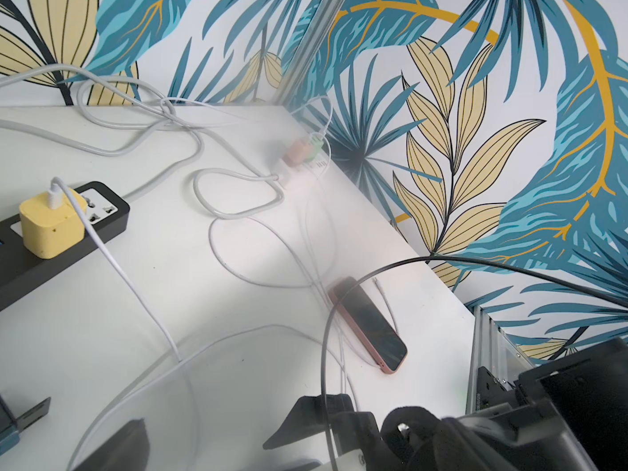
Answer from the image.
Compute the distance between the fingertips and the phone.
~40.3 cm.
